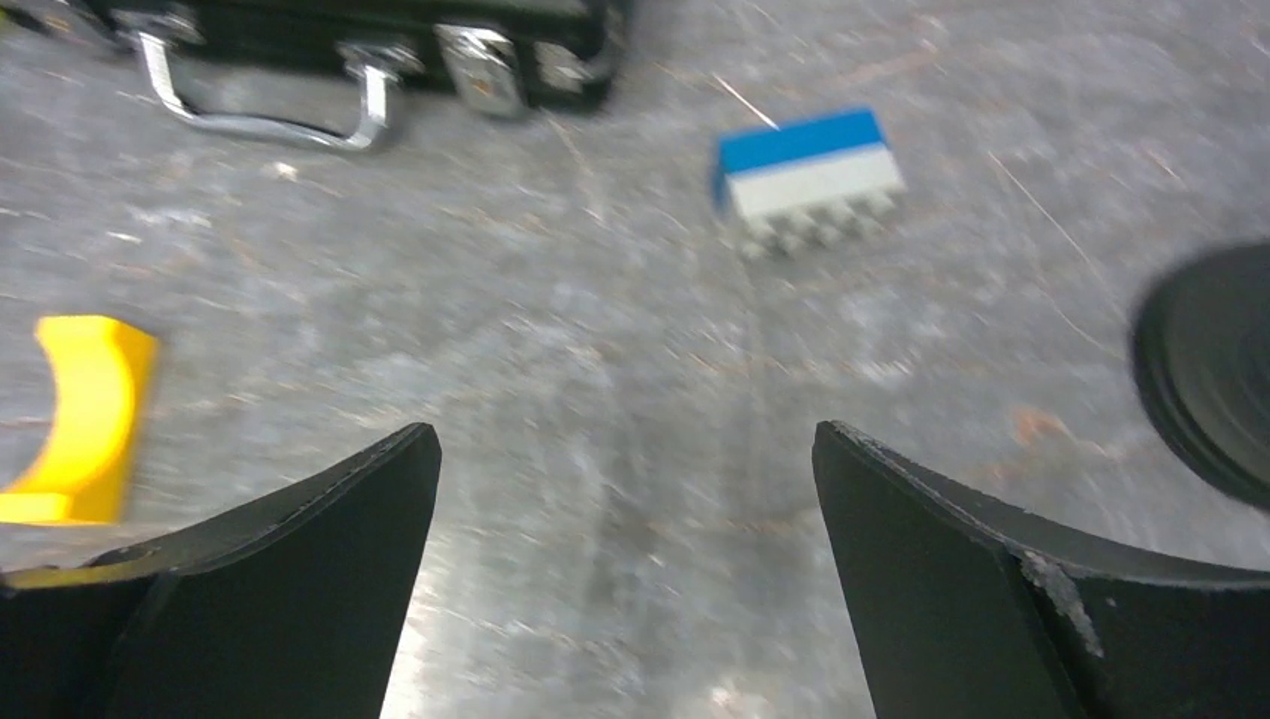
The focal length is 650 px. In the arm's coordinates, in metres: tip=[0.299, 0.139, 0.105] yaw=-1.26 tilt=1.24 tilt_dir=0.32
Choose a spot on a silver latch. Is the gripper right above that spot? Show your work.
Silver latch: pixel (478, 53)
Where the gripper would land: (634, 499)
Gap right in the image ≈ -0.061 m
Gap up in the image ≈ 0.167 m
Image right, in the arm's axes = (cos(yaw), sin(yaw)) = (cos(-1.26), sin(-1.26)) = (0.306, -0.952)
Image up, in the arm's axes = (-sin(yaw), cos(yaw)) = (0.952, 0.306)
Move = gap right * image right + gap up * image up = -0.061 * (0.306, -0.952) + 0.167 * (0.952, 0.306) = (0.140, 0.109) m
New position = tip + move = (0.299, 0.139) + (0.140, 0.109) = (0.439, 0.248) m
Length of the move = sqrt(0.140^2 + 0.109^2) = 0.177 m
Lined up (within 0.02 m)? 0.177 >= 0.02, so no
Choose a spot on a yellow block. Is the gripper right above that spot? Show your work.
Yellow block: pixel (68, 493)
Where the gripper would land: (634, 499)
Gap right in the image ≈ -0.199 m
Gap up in the image ≈ -0.001 m
Image right, in the arm's axes = (cos(yaw), sin(yaw)) = (cos(-1.26), sin(-1.26)) = (0.306, -0.952)
Image up, in the arm's axes = (-sin(yaw), cos(yaw)) = (0.952, 0.306)
Move = gap right * image right + gap up * image up = -0.199 * (0.306, -0.952) + (-0.001) * (0.952, 0.306) = (-0.062, 0.189) m
New position = tip + move = (0.299, 0.139) + (-0.062, 0.189) = (0.237, 0.328) m
Length of the move = sqrt((-0.062)^2 + 0.189^2) = 0.199 m
Lined up (within 0.02 m)? 0.199 >= 0.02, so no
